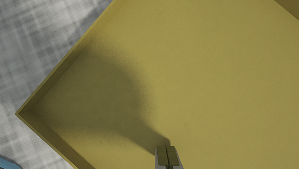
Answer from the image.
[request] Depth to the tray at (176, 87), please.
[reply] 14.2 cm.
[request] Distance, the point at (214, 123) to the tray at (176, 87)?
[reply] 4.2 cm.
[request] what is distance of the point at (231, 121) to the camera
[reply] 14.0 cm.
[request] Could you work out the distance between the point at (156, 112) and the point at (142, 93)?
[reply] 2.0 cm.
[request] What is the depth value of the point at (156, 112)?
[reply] 14.2 cm.
